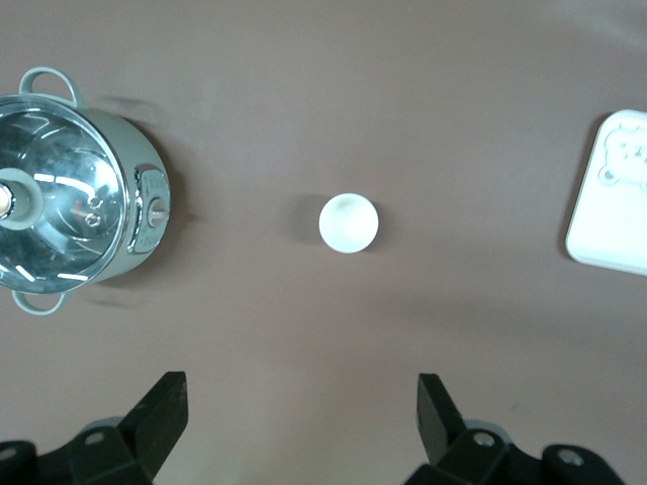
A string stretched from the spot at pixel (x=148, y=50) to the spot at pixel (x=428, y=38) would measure 41 cm.
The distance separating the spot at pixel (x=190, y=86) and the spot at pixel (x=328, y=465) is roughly 65 cm.
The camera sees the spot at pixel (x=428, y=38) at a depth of 55 cm.
